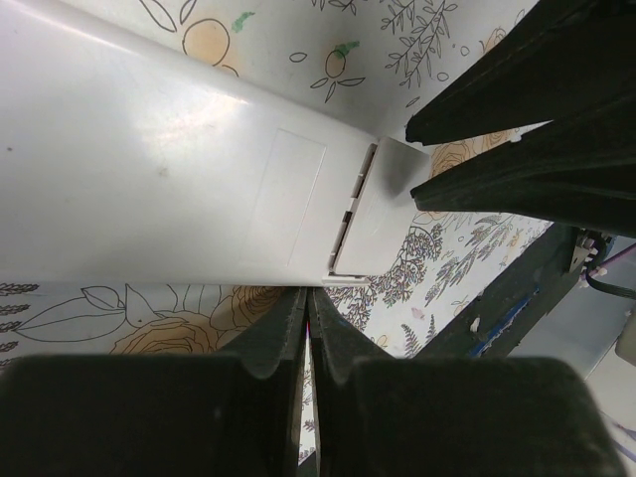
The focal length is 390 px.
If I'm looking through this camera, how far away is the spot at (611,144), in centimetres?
7.7 cm
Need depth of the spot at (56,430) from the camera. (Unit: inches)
1.2 in
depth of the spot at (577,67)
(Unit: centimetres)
9.8 cm
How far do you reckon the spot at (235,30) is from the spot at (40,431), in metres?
0.099 m
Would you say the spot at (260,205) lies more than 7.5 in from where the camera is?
nope
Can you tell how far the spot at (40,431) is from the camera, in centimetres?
3.0 cm
